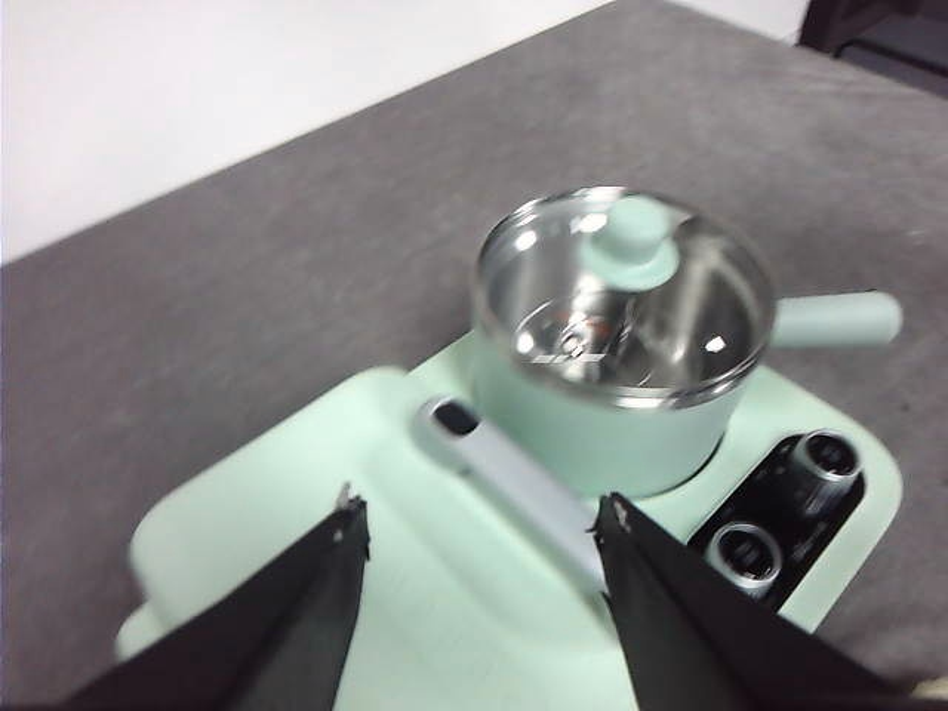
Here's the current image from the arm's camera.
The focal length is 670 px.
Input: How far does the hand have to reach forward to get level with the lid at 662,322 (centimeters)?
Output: about 27.0cm
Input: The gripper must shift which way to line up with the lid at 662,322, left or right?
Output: right
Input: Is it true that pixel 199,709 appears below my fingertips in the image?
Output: yes
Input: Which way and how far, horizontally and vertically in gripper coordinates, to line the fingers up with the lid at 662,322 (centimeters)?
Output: 10.3cm to the right, then 4.8cm down
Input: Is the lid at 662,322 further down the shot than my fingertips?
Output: no
